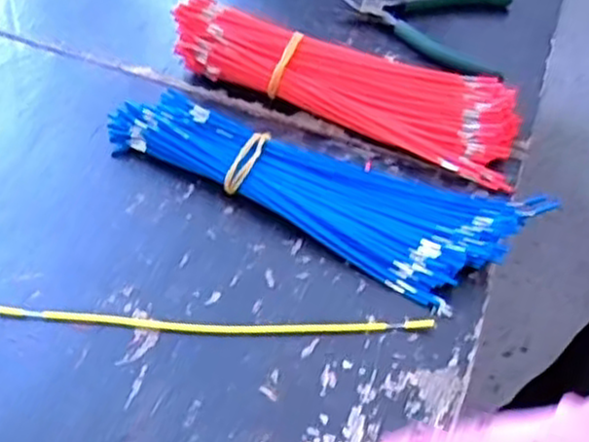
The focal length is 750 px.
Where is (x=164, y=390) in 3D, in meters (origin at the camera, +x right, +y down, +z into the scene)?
(-0.064, 0.083, 0.367)

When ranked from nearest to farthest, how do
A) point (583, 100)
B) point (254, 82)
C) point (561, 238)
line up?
point (254, 82) → point (561, 238) → point (583, 100)

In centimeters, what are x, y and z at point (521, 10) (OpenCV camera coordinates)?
(19.9, -18.5, 66.5)

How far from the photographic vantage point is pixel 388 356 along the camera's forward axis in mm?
390

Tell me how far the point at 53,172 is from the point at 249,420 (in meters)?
0.22

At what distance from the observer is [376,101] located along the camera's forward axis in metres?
0.51

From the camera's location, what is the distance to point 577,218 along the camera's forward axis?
1.32 m

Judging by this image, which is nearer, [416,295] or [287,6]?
[416,295]

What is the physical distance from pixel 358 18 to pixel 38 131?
0.28 meters

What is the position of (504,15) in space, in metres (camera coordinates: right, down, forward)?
(0.183, -0.180, 0.660)

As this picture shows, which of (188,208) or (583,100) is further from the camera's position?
(583,100)

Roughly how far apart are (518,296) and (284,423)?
0.85 meters

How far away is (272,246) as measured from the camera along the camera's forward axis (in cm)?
44.1

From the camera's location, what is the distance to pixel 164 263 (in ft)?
1.40

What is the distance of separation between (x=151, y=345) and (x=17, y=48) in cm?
28.9

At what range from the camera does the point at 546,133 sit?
1384 millimetres

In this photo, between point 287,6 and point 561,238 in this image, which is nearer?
point 287,6

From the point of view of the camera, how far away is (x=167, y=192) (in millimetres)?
463

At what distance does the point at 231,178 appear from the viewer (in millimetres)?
457

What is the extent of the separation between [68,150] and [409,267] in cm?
23.4

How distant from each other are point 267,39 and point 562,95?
1041mm

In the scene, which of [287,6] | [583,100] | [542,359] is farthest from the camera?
[583,100]

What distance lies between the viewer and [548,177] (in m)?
1.36
